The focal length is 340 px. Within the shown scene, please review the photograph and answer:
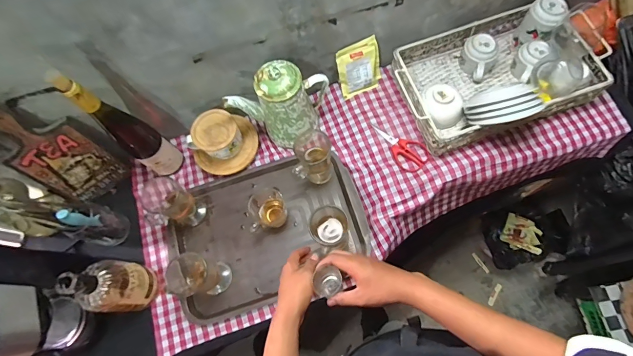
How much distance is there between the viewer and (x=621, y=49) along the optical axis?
0.718 metres

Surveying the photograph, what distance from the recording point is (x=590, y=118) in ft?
2.425

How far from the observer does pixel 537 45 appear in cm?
74.5

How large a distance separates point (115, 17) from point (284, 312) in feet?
1.702

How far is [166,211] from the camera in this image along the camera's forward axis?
2.366 feet

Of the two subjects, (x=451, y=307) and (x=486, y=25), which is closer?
(x=451, y=307)

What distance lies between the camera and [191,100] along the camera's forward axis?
0.763m

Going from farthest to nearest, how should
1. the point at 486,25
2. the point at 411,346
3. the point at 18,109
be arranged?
1. the point at 486,25
2. the point at 18,109
3. the point at 411,346

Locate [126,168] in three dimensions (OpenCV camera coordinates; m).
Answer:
(-0.446, -0.024, 0.832)

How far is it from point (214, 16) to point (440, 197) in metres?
0.585

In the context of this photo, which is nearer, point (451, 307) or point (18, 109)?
point (451, 307)

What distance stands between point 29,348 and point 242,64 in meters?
0.610

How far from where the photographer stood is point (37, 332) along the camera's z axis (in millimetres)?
589

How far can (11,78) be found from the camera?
1.949ft

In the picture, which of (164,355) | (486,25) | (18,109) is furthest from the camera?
(486,25)

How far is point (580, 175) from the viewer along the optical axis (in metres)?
0.974

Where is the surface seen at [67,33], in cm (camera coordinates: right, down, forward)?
(-38.2, -22.3, 54.8)

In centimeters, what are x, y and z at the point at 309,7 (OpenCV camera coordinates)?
(-1.2, -31.6, 62.9)

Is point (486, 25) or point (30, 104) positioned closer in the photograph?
point (30, 104)

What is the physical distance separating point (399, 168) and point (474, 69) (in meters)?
0.302

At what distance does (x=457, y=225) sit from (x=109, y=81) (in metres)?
1.267

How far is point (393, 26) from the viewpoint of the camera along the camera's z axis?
0.744m

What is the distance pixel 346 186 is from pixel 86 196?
59.6 centimetres
